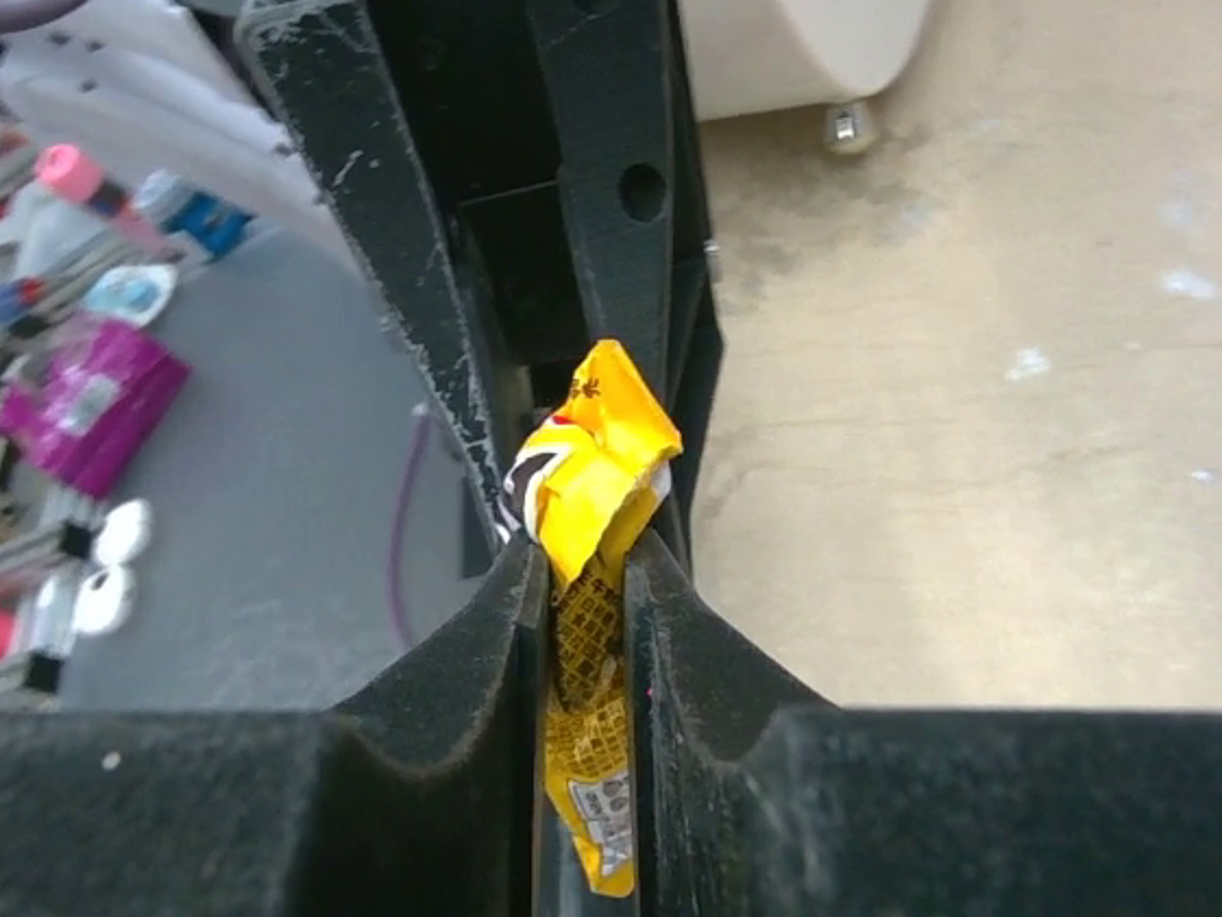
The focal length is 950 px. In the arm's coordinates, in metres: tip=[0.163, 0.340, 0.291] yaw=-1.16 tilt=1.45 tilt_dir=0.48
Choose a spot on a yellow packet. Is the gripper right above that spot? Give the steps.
Yellow packet: pixel (591, 475)
Going straight down, the gripper lands at: (979, 810)
Error right in the picture ≈ 0.014 m, ignoring height (the point only appears left of the landing spot because of the viewpoint)
Error up in the picture ≈ -0.002 m
Picture right, in the arm's axes = (cos(yaw), sin(yaw)) = (cos(-1.16), sin(-1.16)) = (0.399, -0.917)
Picture up, in the arm's axes = (-sin(yaw), cos(yaw)) = (0.917, 0.399)
Move = error right × picture right + error up × picture up = 0.014 × (0.399, -0.917) + (-0.002) × (0.917, 0.399) = (0.004, -0.014) m
New position = tip + move = (0.163, 0.340) + (0.004, -0.014) = (0.167, 0.326) m
Distance to move = √(0.004² + (-0.014)²) = 0.015 m
Lined up (within 0.02 m)? 0.015 < 0.02, so yes
